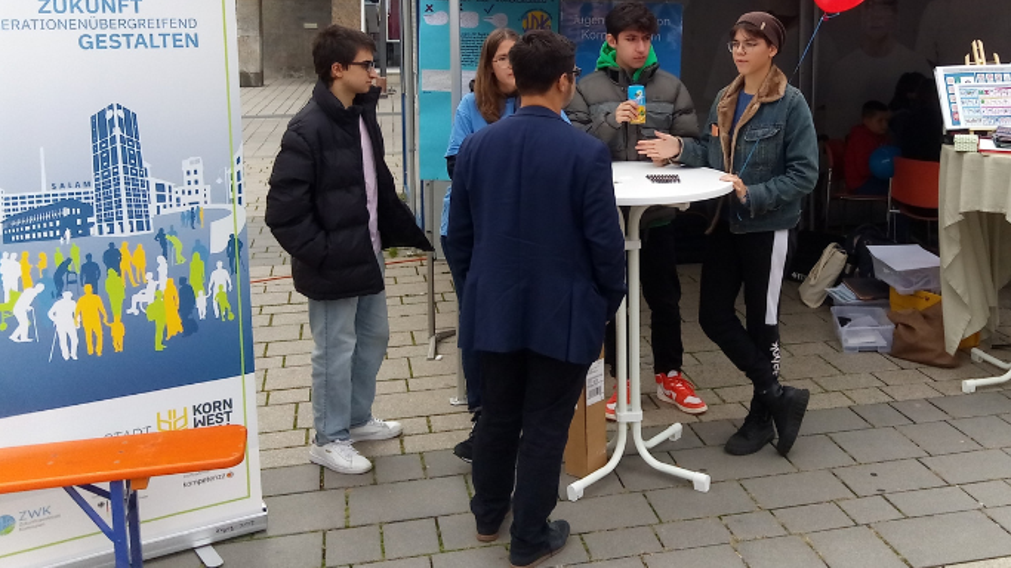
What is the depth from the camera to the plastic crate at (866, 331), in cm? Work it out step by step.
Edges: (834, 328), (893, 328)
True size parallel to the image plane ~ 29.2 cm
Size in the image = 893 - 834 = 59 px
Focal length ~ 980 px
Distance from the camera = focal length * true size / size in the image = 980 * 29.2 / 59 = 485.0 cm
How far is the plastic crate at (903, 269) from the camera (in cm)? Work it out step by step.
Edges: (873, 268), (939, 268)
True size parallel to the image plane ~ 33.2 cm
Size in the image = 939 - 873 = 66 px
Distance from the camera = focal length * true size / size in the image = 980 * 33.2 / 66 = 493.0 cm
